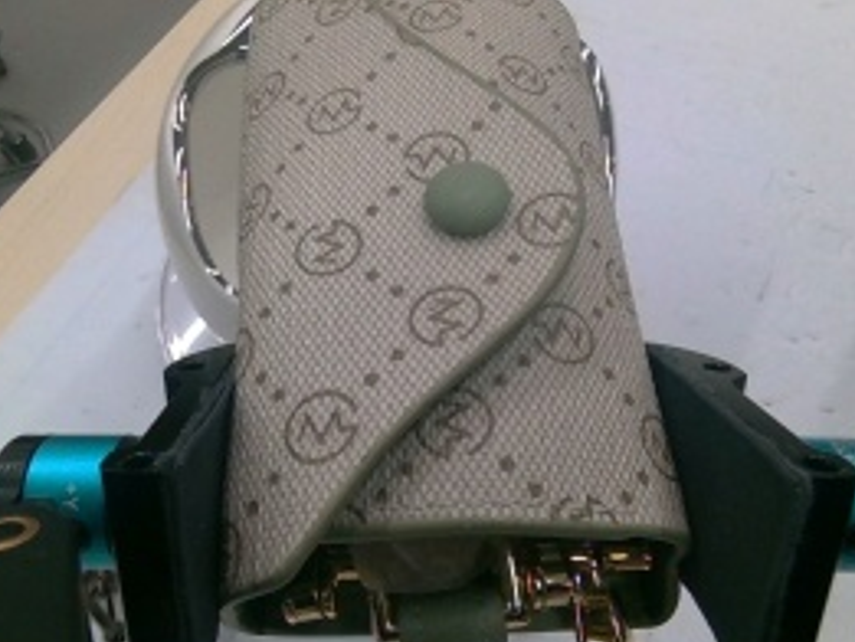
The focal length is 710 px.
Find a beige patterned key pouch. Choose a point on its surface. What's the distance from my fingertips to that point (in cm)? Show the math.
Where the fingertips would meet: at (444, 437), depth ~ 11.4 cm
Beige patterned key pouch: at (453, 502), depth ~ 8.4 cm
Ahead = object depth - fingertip depth = 8.4 - 11.4 = -3.0 cm
Right of the fingertips ~ -0.1 cm
Down from the fingertips ~ 0.6 cm
Total distance = sqrt(ahead**2 + right**2 + down**2) = sqrt((-3.0)**2 + (-0.1)**2 + 0.6**2) = 3.1 cm
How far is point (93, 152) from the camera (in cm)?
34.8
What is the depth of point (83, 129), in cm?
35.8
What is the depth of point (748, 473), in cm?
7.9
